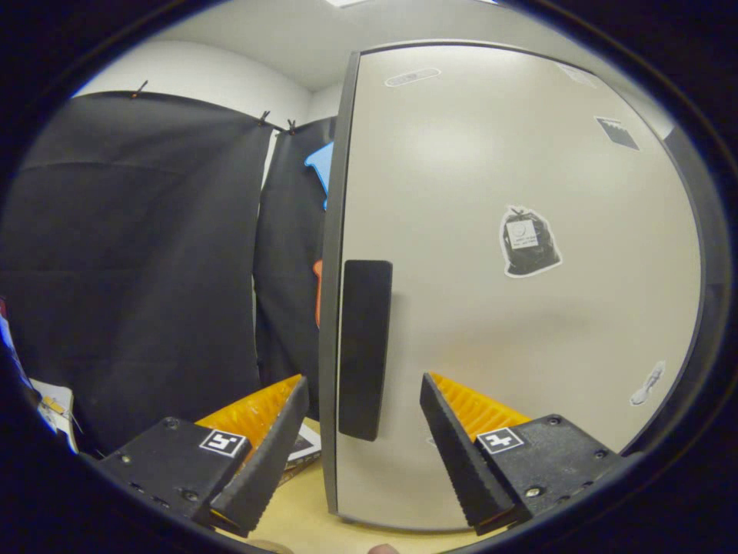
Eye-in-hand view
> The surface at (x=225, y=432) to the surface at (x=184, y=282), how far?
0.831 meters
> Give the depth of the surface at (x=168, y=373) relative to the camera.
0.603 meters
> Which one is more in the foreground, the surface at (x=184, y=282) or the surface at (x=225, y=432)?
the surface at (x=225, y=432)
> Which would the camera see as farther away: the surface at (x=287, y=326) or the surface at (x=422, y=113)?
the surface at (x=287, y=326)
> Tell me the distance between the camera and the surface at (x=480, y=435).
0.066 meters
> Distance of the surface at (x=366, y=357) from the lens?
0.149 meters
